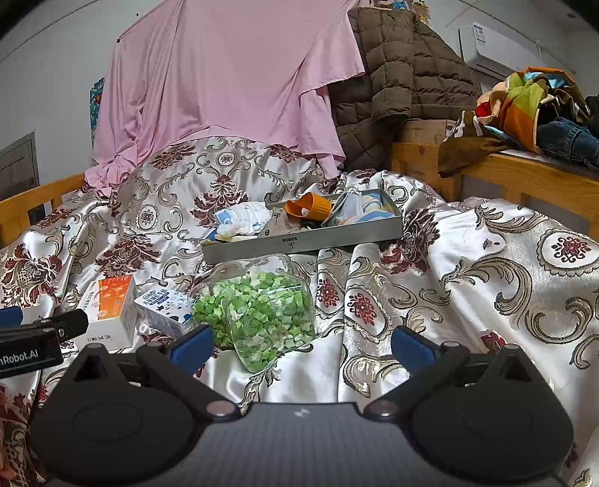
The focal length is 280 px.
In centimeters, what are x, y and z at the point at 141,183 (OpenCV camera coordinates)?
(-46.5, -22.1, 68.3)

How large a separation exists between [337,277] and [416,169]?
467 mm

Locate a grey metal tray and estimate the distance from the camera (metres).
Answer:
(300, 244), 0.446 metres

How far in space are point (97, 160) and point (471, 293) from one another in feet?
4.711

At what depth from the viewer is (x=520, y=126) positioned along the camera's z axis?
320mm

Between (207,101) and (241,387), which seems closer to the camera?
(241,387)

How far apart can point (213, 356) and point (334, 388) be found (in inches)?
5.14

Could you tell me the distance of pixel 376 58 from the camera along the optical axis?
660 millimetres

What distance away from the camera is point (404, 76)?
24.33 inches

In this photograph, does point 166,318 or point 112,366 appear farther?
point 166,318

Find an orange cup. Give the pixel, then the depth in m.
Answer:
[309, 208], 0.498 m

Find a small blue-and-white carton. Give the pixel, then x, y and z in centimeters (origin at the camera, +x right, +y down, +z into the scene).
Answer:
(163, 309), at (-17.4, 6.1, 31.3)

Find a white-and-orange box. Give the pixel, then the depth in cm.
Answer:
(111, 311), 26.2 cm

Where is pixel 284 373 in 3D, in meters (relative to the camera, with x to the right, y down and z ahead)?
(-0.017, 0.105, 0.244)

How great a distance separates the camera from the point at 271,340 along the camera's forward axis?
270 mm

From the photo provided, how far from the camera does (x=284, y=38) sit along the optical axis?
94.8 centimetres

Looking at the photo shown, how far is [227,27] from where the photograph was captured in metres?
0.896

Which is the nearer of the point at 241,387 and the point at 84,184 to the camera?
the point at 241,387

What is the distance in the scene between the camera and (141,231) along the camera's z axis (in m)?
0.603

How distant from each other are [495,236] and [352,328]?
19.4cm

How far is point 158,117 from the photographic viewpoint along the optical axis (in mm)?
988
